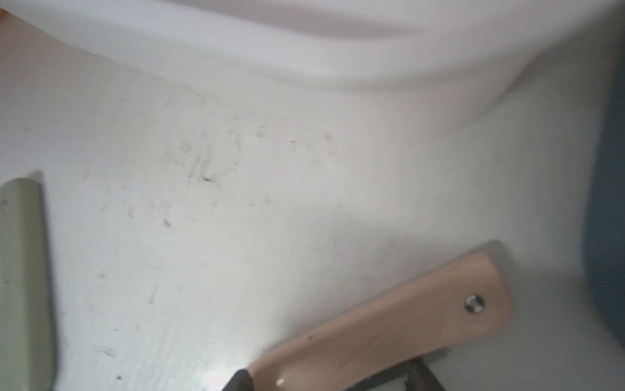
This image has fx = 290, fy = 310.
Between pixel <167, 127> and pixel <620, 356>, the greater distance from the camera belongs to pixel <167, 127>.
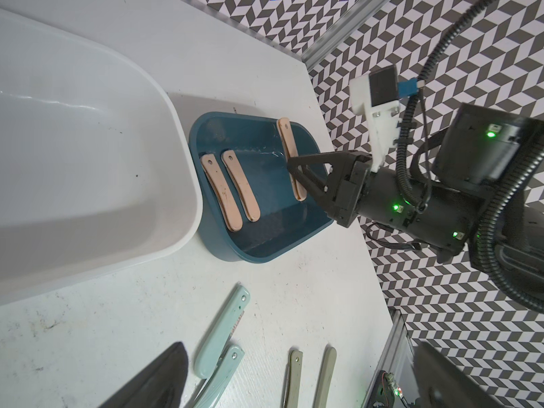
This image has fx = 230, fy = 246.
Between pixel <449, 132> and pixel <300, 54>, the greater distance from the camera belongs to pixel <300, 54>.
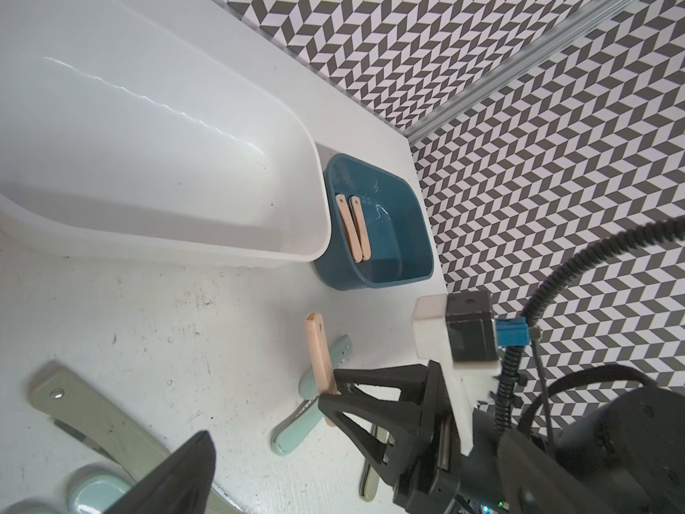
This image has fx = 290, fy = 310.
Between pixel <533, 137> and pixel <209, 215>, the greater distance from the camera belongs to pixel <533, 137>.
